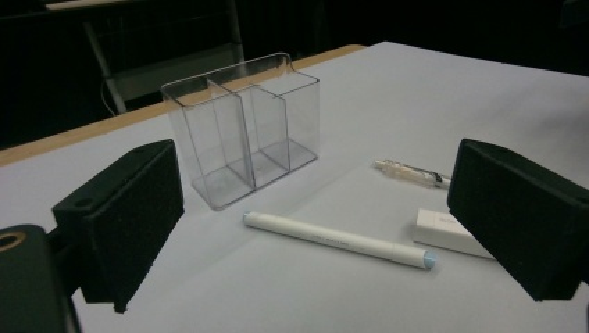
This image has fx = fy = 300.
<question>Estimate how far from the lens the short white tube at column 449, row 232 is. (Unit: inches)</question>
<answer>8.3 inches</answer>
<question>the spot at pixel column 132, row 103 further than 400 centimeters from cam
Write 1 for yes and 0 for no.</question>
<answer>0</answer>
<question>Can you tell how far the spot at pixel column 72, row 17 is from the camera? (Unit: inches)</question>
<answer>44.6 inches</answer>
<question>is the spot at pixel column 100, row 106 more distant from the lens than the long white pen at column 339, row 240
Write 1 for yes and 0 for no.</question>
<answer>1</answer>
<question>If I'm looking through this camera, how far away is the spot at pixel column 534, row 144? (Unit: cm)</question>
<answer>32.3 centimeters</answer>
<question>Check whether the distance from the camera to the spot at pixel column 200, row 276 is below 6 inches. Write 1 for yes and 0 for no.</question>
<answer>0</answer>
